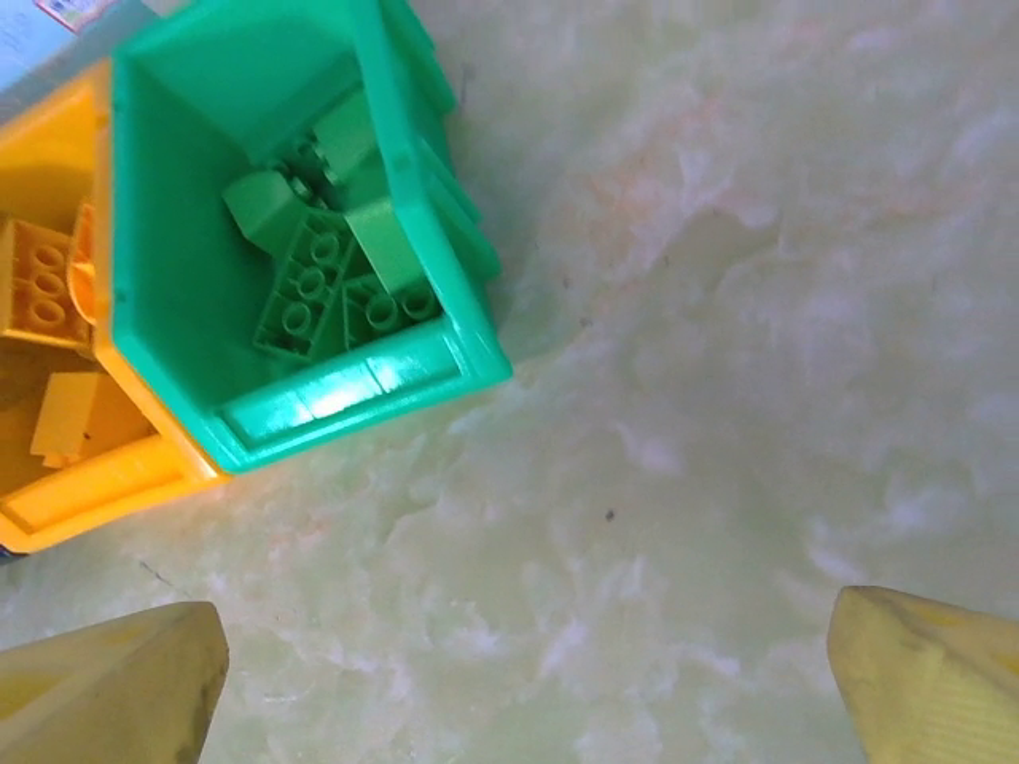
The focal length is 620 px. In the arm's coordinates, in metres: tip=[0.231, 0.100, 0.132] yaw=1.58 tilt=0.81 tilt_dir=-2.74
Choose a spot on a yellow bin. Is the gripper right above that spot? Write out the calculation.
Yellow bin: at (69, 473)
Spot straight below the gripper: (666, 595)
Gap right in the image ≈ -0.225 m
Gap up in the image ≈ 0.050 m
Image right, in the arm's axes = (cos(yaw), sin(yaw)) = (cos(1.58), sin(1.58)) = (-0.009, 1.000)
Image up, in the arm's axes = (-sin(yaw), cos(yaw)) = (-1.000, -0.009)
Move = gap right × image right + gap up × image up = -0.225 × (-0.009, 1.000) + 0.050 × (-1.000, -0.009) = (-0.048, -0.225) m
New position = tip + move = (0.231, 0.100) + (-0.048, -0.225) = (0.183, -0.125) m
Length of the move = √((-0.048)² + (-0.225)²) = 0.230 m
Lined up (within 0.02 m)? 0.230 ≥ 0.02, so no
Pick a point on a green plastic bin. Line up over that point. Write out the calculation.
Green plastic bin: at (228, 83)
Spot straight below the gripper: (666, 595)
Gap right in the image ≈ -0.149 m
Gap up in the image ≈ 0.206 m
Image right, in the arm's axes = (cos(yaw), sin(yaw)) = (cos(1.58), sin(1.58)) = (-0.009, 1.000)
Image up, in the arm's axes = (-sin(yaw), cos(yaw)) = (-1.000, -0.009)
Move = gap right × image right + gap up × image up = -0.149 × (-0.009, 1.000) + 0.206 × (-1.000, -0.009) = (-0.205, -0.151) m
New position = tip + move = (0.231, 0.100) + (-0.205, -0.151) = (0.026, -0.051) m
Length of the move = √((-0.205)² + (-0.151)²) = 0.255 m
Lined up before the move (within 0.02 m)? 0.255 ≥ 0.02, so no
